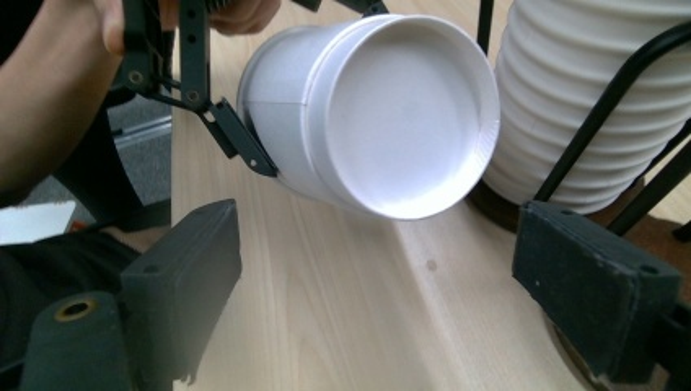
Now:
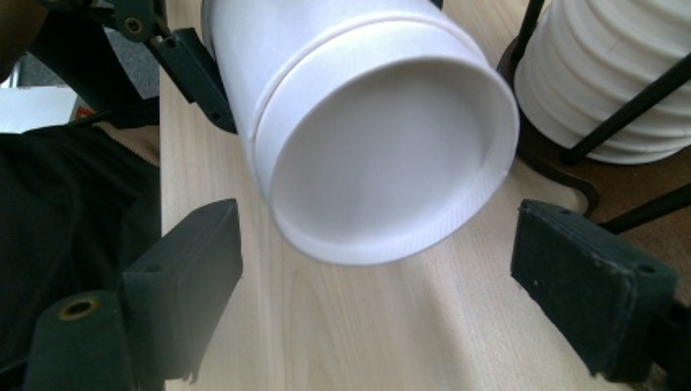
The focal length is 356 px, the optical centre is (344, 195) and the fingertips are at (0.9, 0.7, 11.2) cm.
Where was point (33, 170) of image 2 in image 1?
[44, 274]
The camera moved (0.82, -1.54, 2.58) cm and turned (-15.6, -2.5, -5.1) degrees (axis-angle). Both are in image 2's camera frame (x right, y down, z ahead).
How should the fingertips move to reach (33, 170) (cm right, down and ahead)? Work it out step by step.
Match in image 1: (44, 274)
Lens distortion: small
Corrected for the turn = (44, 274) rotated by (15.6, 2.5, 5.1) degrees = (72, 150)
Shift in x = 72 − 33 = 39 px
Pixels from centre = 72 − 344 = -272 px
Depth = (focal length × move right − pixels from centre × move ahead) / shift = (356 × 0.82 − (-272) × 2.58) / 39 = (291.92 − (-701.76)) / 39 = 993.68 / 39 = 25.5 cm
Right of the camera ≈ -22.6 cm
Down from the camera ≈ -1.8 cm
Offset = (right, down, depth) − fingertips = (-22.6, -1.8, 25.5) − (0.9, 0.7, 11.2) = (-23.5, -2.5, 14.3) cm
Between the fingers? no
